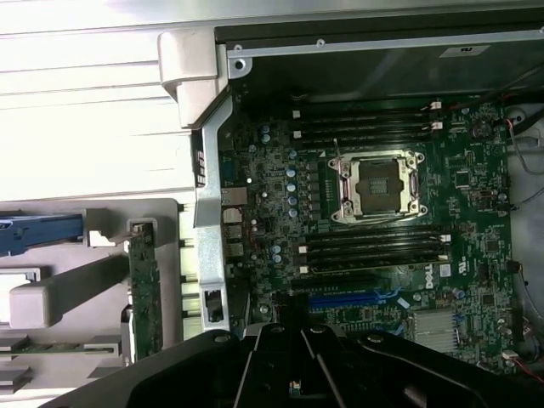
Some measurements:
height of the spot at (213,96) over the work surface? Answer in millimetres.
161 mm.

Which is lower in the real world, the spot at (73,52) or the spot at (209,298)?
The spot at (73,52).

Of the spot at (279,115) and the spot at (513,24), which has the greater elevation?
The spot at (513,24).

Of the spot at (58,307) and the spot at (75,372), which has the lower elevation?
The spot at (75,372).

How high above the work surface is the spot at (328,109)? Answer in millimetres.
18 mm.

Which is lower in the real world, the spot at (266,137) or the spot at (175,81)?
The spot at (266,137).

